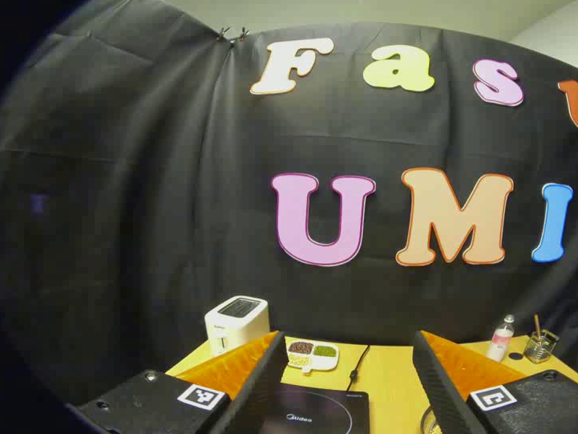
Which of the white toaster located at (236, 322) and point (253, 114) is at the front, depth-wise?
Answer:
The white toaster located at (236, 322)
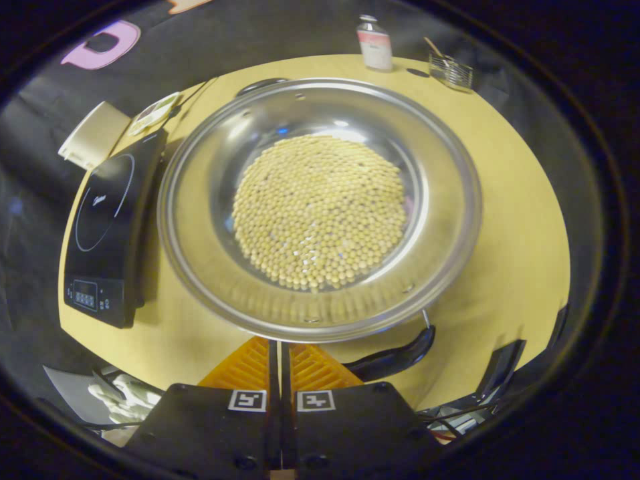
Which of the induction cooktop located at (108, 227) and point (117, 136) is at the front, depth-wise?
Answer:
The induction cooktop located at (108, 227)
